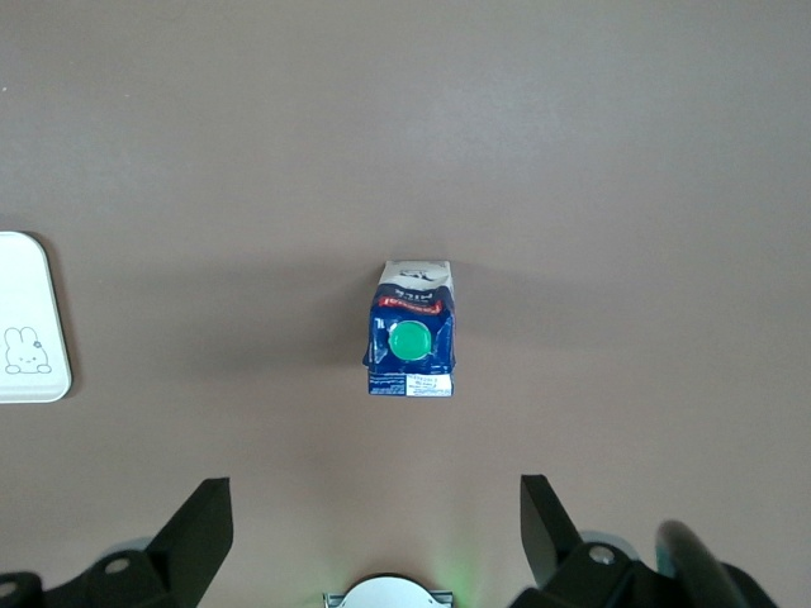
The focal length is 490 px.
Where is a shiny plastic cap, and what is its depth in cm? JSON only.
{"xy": [411, 340], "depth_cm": 39.6}
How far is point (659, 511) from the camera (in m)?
0.66
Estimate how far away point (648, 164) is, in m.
0.55
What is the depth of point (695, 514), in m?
0.66
